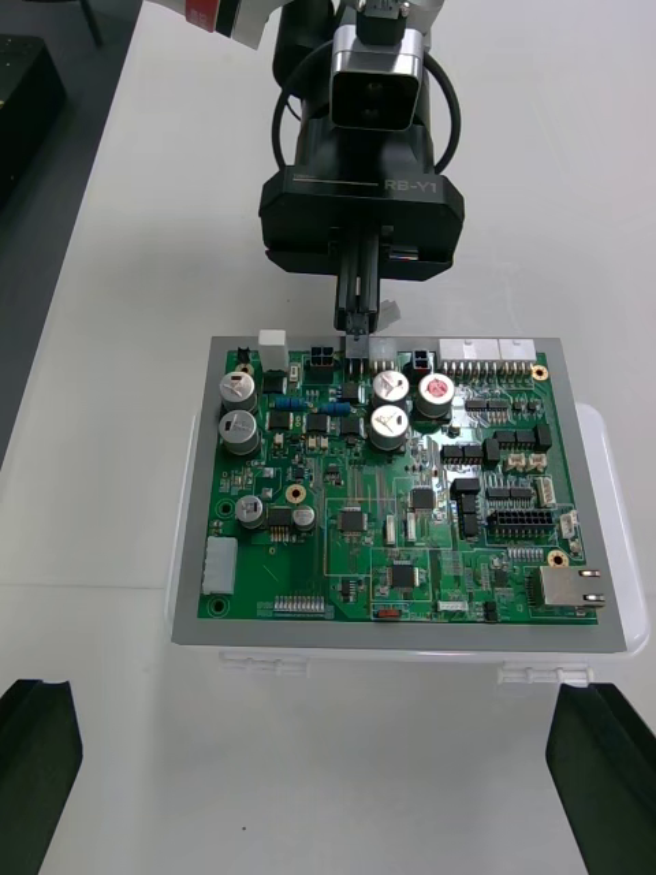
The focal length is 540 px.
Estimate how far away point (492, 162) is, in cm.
59.2
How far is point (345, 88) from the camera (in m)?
0.255
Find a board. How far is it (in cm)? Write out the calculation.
Pixel: (417, 529)
Edges: (212, 484), (571, 488)
Size in the image = √((571 − 212)² + (488 − 484)²) = 359 px
True size ≈ 17.1 cm
Distance from the camera = focal length × true size ÷ size in the image = 540 × 17.1 ÷ 359 = 25.7 cm
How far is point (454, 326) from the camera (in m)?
0.494
